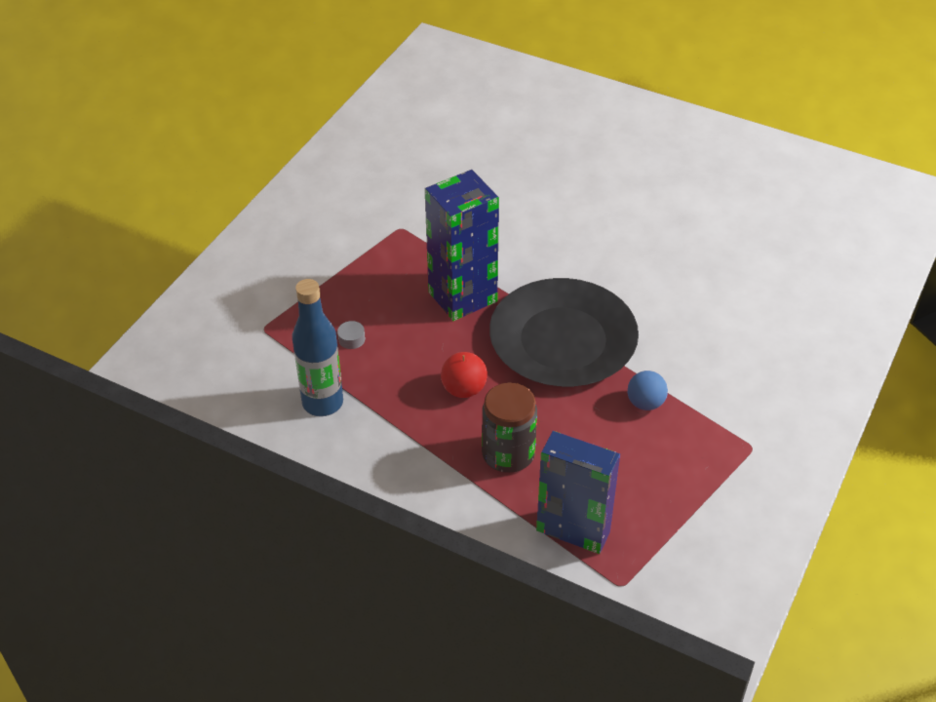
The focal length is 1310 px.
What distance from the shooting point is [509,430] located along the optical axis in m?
1.728

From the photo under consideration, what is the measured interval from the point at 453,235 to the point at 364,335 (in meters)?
0.217

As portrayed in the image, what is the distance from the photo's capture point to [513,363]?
6.270 ft

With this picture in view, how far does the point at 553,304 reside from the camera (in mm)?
2007

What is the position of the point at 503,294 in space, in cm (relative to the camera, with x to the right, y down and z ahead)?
(5.5, -8.7, 203.0)

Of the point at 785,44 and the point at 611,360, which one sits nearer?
the point at 611,360

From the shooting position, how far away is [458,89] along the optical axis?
2388 mm

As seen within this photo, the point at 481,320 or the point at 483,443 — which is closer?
the point at 483,443

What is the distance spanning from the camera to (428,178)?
2.220 metres

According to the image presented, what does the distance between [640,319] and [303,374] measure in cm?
52.8

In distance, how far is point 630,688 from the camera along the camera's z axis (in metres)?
1.151

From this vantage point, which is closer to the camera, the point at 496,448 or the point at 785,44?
the point at 496,448

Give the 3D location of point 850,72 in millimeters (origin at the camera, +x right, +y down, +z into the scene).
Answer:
(1063, -774, 3650)

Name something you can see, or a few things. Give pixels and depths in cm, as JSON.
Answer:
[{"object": "bottle", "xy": [316, 354], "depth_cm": 177.4}, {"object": "jar", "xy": [509, 427], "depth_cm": 172.8}]

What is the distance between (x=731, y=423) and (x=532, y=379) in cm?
28.8

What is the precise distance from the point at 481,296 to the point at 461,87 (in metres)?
0.566

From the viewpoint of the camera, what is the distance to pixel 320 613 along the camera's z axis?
135.4 centimetres

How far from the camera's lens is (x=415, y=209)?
2168mm
